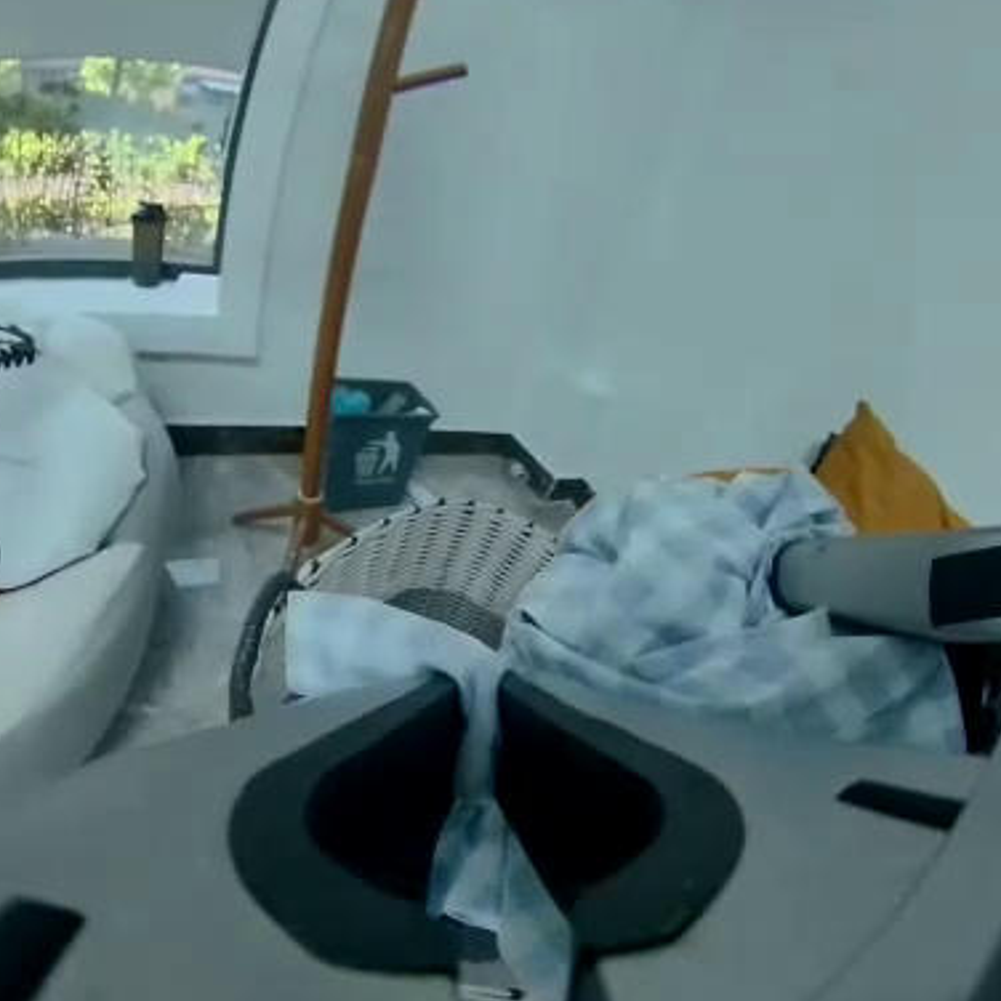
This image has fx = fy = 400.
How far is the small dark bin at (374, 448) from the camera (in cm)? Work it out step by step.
Real span ≈ 30.3 cm
Edge pixels: (372, 507), (389, 380)
Apparent span = √((389 − 372)² + (507 − 380)²) = 128 px
Distance from the camera = focal length × real span ÷ apparent span = 400 × 30.3 ÷ 128 = 94.7 cm
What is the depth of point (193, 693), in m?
0.504
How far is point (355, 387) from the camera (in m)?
0.891
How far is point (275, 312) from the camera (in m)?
0.818
